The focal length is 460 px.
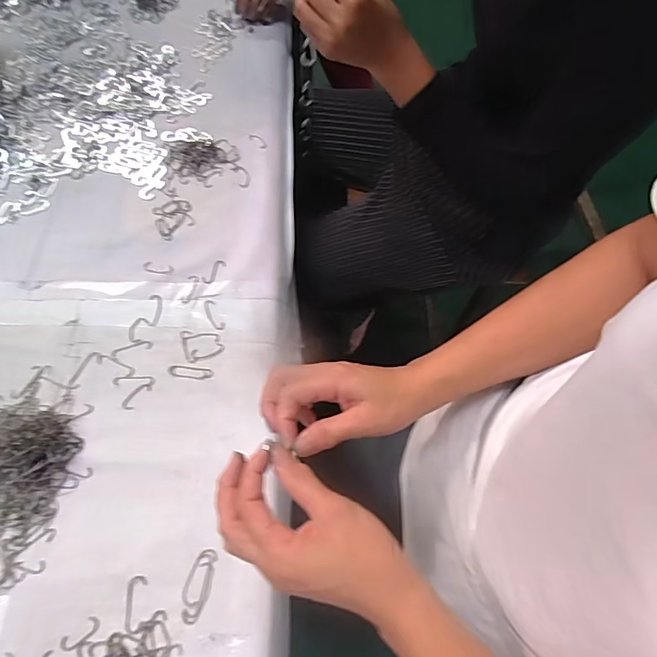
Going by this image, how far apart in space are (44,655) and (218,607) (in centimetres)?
15.4

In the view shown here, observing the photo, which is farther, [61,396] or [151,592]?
[61,396]

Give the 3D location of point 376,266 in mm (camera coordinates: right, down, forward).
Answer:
(67, -94, 670)

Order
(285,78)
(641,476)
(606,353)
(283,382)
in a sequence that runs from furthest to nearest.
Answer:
(285,78) > (283,382) > (606,353) > (641,476)

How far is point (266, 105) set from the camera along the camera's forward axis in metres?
0.686

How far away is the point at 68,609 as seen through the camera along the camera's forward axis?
42.2 cm

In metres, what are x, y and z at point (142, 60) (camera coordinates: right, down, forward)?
(-0.315, -0.454, 0.713)

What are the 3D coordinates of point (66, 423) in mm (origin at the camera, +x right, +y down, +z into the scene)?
(-284, 101, 483)

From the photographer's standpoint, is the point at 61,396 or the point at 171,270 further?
the point at 171,270

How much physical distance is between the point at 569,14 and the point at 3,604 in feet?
2.545

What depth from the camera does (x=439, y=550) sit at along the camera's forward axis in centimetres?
39.5

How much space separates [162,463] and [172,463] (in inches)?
0.40

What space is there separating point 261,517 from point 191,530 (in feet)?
0.668

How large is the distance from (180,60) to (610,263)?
718 mm

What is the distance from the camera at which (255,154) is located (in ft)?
2.118

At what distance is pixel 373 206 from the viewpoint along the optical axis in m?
0.676

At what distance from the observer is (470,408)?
1.331 feet

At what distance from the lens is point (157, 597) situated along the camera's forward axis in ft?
1.413

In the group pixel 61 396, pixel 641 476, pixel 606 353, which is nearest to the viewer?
pixel 641 476

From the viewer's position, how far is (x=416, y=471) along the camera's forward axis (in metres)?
0.445

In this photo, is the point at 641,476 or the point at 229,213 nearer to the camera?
the point at 641,476

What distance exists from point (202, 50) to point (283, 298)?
0.505m

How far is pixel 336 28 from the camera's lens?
0.395m
